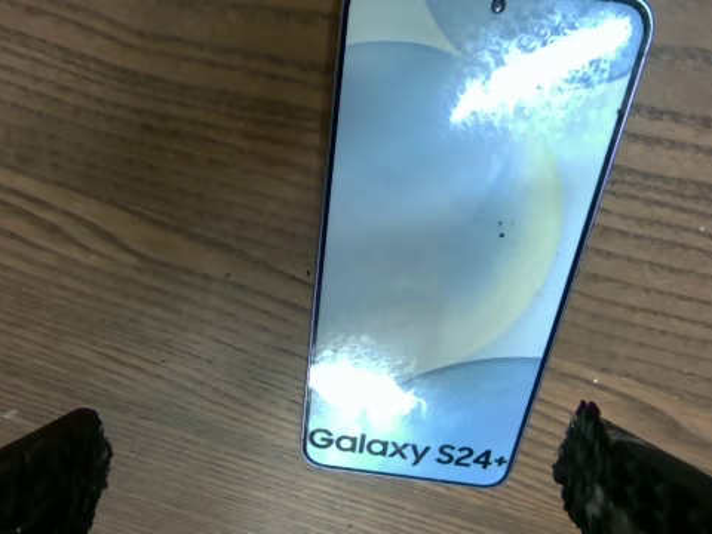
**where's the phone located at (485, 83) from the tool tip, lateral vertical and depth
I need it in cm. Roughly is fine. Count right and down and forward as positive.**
(+4, -6, +6)

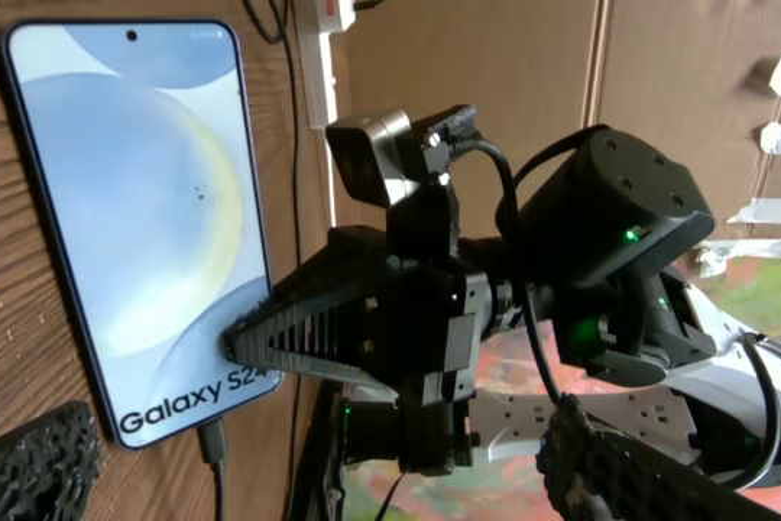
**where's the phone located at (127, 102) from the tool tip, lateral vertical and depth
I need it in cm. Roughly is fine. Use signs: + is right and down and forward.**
(-7, -5, +10)

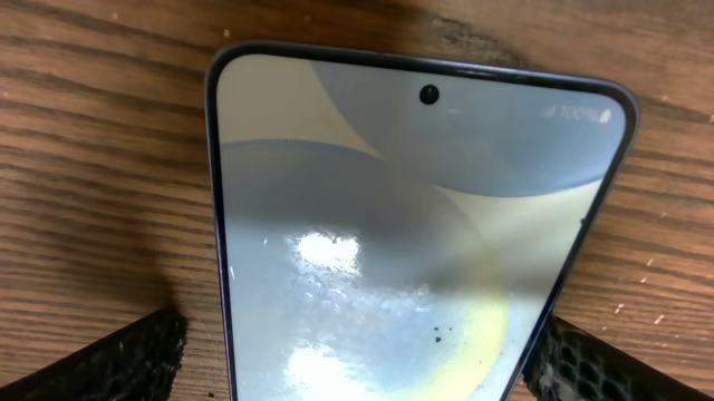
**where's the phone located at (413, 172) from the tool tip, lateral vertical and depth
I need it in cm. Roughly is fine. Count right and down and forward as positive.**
(+1, -5, +0)

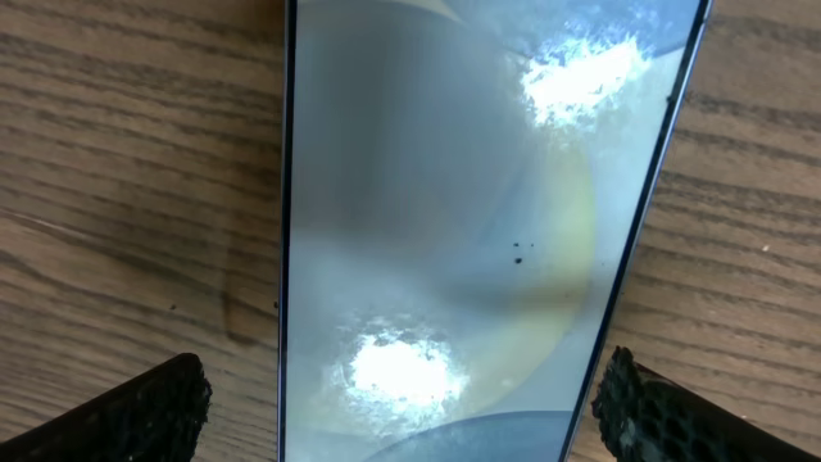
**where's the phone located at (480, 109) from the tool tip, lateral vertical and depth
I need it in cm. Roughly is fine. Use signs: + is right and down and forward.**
(+1, -6, +1)

